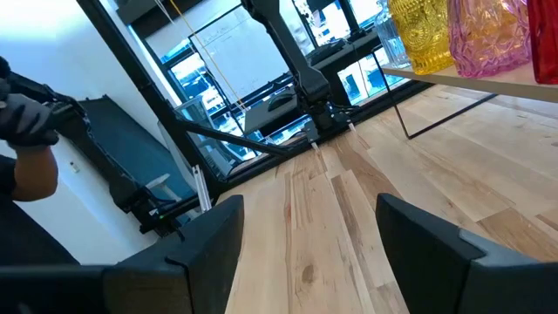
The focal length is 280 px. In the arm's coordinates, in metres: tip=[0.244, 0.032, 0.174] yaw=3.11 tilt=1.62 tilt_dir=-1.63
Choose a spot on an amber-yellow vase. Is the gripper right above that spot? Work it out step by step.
Amber-yellow vase: at (419, 14)
Spot straight below the gripper: below the image
Offset right in the image ≈ 0.172 m
Offset up in the image ≈ 0.245 m
Image right, in the arm's axes = (cos(yaw), sin(yaw)) = (cos(3.11), sin(3.11)) = (-1.000, 0.032)
Image up, in the arm's axes = (-sin(yaw), cos(yaw)) = (-0.032, -1.000)
Move = offset right · image right + offset up · image up = 0.172 · (-1.000, 0.032) + 0.245 · (-0.032, -1.000) = (-0.180, -0.239) m
Target = tip + move = (0.244, 0.032) + (-0.180, -0.239) = (0.064, -0.207) m
Distance to move = √((-0.180)² + (-0.239)²) = 0.299 m
Lined up (within 0.02 m)? 0.299 ≥ 0.02, so no
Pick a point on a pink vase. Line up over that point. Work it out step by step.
Pink vase: at (489, 22)
Spot straight below the gripper: below the image
Offset right in the image ≈ 0.173 m
Offset up in the image ≈ 0.146 m
Image right, in the arm's axes = (cos(yaw), sin(yaw)) = (cos(3.11), sin(3.11)) = (-1.000, 0.032)
Image up, in the arm's axes = (-sin(yaw), cos(yaw)) = (-0.032, -1.000)
Move = offset right · image right + offset up · image up = 0.173 · (-1.000, 0.032) + 0.146 · (-0.032, -1.000) = (-0.178, -0.140) m
Target = tip + move = (0.244, 0.032) + (-0.178, -0.140) = (0.066, -0.108) m
Distance to move = √((-0.178)² + (-0.140)²) = 0.226 m
Already lined up (within 0.02 m)? 0.226 ≥ 0.02, so no
